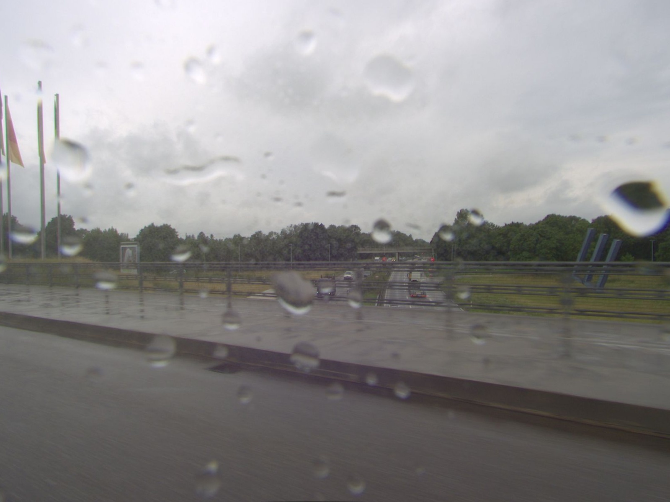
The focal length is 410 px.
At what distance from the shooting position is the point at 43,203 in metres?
43.3

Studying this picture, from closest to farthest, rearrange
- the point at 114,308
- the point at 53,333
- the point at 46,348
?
the point at 46,348 → the point at 53,333 → the point at 114,308

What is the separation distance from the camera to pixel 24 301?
12.0 metres

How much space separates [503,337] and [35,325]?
9904 millimetres

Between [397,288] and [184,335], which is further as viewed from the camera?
[397,288]

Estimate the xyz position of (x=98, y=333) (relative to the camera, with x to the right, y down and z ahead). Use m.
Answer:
(-4.68, 1.58, 7.87)

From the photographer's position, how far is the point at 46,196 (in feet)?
160

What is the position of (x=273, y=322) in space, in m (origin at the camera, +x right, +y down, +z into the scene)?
(-1.22, 1.35, 8.00)

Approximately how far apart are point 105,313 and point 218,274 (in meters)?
3.79

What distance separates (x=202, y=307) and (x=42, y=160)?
4510cm

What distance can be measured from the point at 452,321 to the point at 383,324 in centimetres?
178

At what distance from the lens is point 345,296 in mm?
10279

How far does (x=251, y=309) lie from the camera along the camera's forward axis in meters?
9.78

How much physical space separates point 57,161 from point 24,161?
5.30 m

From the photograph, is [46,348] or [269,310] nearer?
[46,348]

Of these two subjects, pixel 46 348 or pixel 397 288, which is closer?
pixel 46 348

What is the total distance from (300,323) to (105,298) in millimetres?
8147

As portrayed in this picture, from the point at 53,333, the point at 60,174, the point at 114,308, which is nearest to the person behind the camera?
the point at 53,333

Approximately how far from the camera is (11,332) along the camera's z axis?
26.9 ft

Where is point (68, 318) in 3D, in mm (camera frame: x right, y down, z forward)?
(-5876, 1435, 8711)

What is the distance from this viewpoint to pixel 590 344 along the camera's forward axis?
19.9ft

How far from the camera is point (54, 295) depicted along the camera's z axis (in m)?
13.1

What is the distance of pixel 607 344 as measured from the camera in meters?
6.09
